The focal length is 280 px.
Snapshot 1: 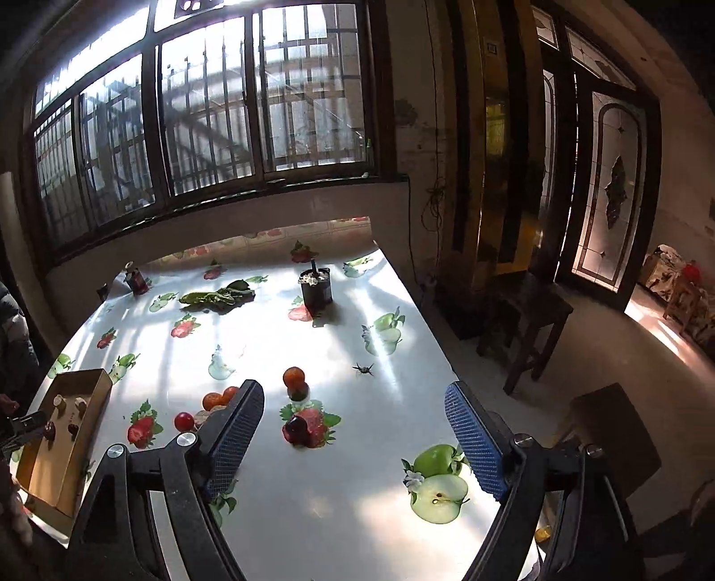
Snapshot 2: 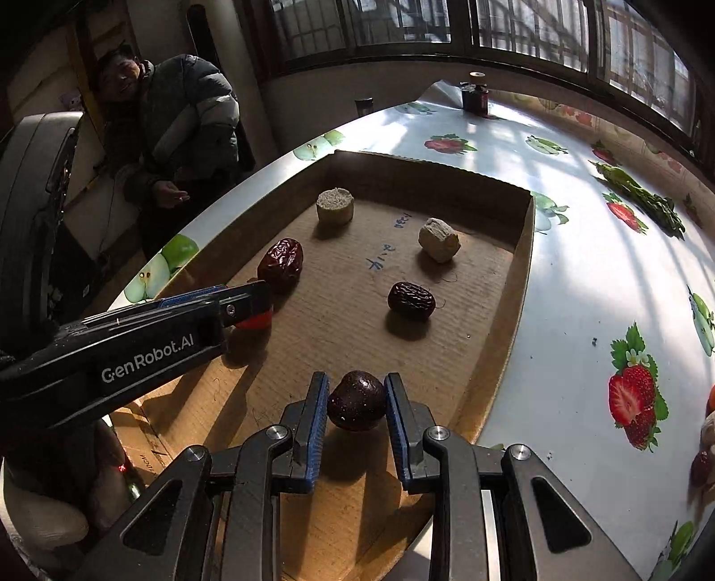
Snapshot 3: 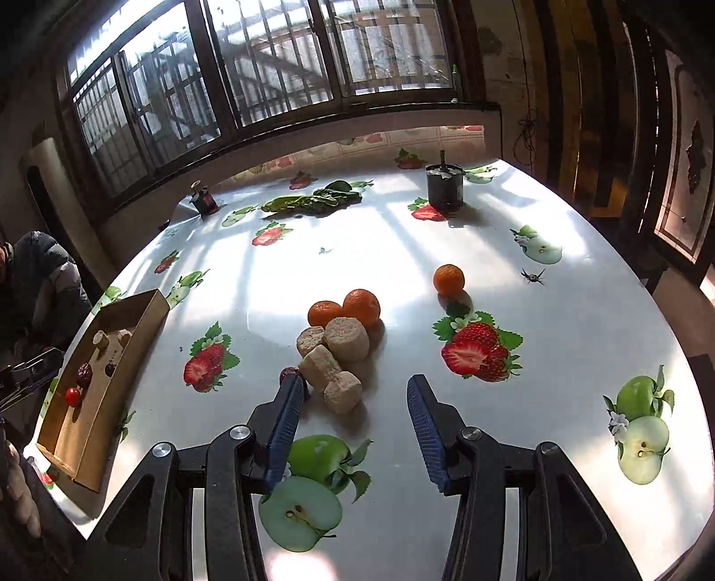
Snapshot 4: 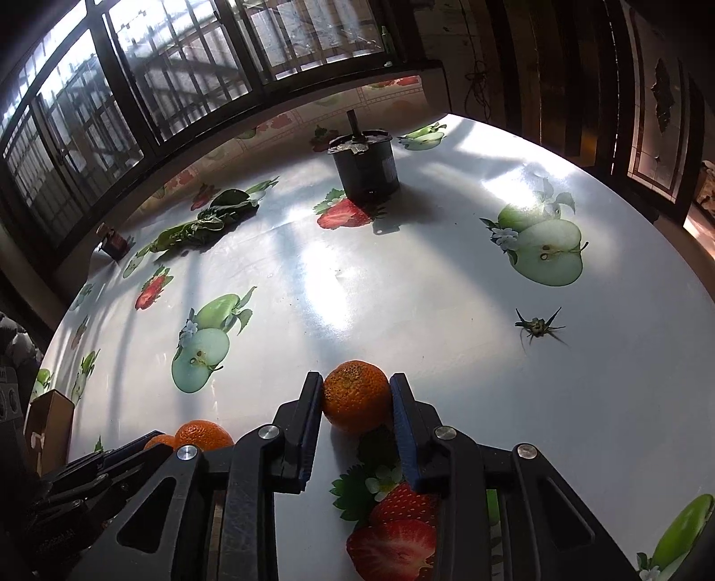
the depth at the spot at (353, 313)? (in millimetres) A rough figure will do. ~170 mm.
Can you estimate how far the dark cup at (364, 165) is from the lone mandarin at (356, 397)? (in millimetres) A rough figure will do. ~204 mm.
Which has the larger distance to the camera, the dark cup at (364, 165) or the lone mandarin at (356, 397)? The dark cup.
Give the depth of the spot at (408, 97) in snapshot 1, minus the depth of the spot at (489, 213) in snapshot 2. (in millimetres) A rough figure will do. 880 mm.
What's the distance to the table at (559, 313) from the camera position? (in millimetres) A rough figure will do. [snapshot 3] ~210 mm.
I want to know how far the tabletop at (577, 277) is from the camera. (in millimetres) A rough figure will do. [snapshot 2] ~161 mm.
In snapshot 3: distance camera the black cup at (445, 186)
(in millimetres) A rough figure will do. ~363 mm.
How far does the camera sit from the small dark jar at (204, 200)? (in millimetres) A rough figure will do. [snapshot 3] ~636 mm.
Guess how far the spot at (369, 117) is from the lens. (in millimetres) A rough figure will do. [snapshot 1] ~1183 mm.
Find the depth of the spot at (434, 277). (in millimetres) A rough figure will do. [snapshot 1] ~1711 mm.
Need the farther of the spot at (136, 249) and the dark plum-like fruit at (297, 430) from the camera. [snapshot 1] The spot at (136, 249).
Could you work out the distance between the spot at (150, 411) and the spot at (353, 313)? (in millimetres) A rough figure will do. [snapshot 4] ~179 mm.
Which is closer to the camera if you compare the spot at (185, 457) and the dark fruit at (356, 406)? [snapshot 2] The spot at (185, 457).
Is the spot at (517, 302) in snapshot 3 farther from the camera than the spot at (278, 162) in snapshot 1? No.
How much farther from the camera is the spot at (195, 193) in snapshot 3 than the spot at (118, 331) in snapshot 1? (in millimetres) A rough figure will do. 118 mm.
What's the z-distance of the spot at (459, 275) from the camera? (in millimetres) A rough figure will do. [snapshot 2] ~177 mm.
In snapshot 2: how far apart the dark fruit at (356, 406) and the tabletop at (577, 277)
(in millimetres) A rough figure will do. ~194 mm.
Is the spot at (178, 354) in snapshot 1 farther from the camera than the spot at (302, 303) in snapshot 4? Yes.
